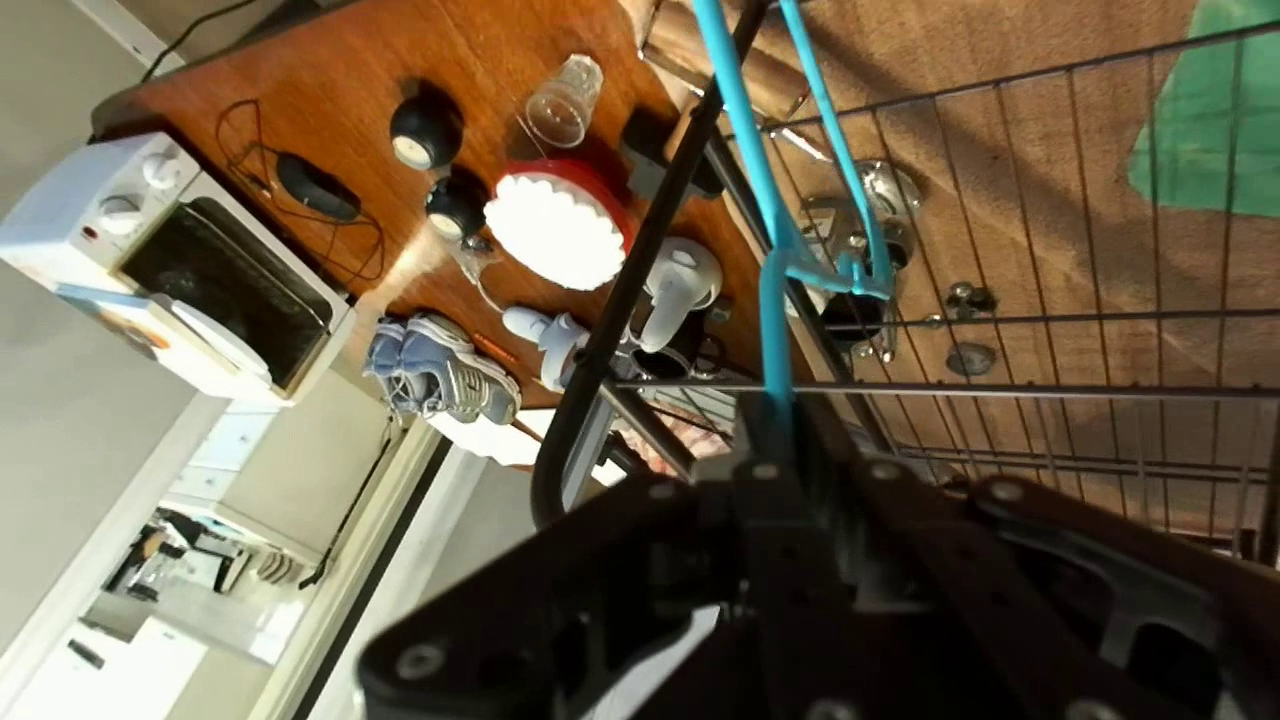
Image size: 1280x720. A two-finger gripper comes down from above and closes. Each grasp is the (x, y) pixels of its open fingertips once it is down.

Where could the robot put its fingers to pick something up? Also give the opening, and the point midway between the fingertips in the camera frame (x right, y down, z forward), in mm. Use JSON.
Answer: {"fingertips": [[531, 72], [605, 125]], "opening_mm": 71, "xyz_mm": [-63, -215, 600]}

